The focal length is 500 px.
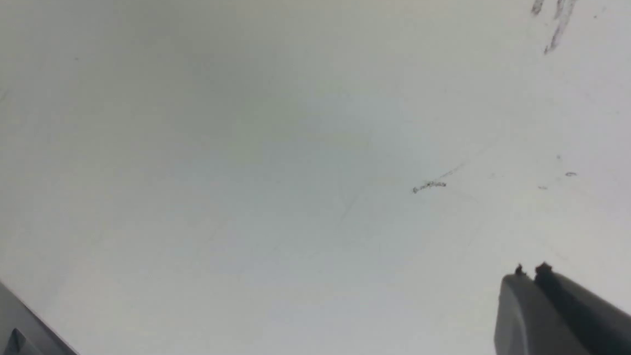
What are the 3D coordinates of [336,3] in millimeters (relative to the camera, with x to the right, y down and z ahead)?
(12, -100, 291)

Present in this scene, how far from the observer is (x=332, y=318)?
0.247 metres

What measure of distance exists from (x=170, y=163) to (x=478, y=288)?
188 mm

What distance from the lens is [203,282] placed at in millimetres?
276

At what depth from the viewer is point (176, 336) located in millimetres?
273

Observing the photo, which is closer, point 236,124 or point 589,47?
point 589,47

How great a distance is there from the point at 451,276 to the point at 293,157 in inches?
4.13

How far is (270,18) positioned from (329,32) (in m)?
0.040

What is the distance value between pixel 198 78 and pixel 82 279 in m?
0.139

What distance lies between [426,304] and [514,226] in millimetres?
55

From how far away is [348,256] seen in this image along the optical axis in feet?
0.826

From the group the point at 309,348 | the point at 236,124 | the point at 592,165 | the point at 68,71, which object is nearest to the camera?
the point at 592,165

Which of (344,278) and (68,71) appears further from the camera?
(68,71)

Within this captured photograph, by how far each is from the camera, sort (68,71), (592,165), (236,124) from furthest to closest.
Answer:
(68,71) → (236,124) → (592,165)

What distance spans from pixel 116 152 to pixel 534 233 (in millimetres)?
246

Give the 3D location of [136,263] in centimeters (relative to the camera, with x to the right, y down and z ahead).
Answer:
(-10.3, 5.0, 29.3)

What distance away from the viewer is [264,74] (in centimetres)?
29.6

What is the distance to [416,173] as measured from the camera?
25.1 cm

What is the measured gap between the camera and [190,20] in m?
0.324

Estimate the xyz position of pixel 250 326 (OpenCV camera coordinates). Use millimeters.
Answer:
(-34, 78, 261)

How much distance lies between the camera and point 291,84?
28.8 centimetres

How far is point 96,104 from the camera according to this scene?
33.4 cm

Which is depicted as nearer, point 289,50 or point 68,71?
point 289,50
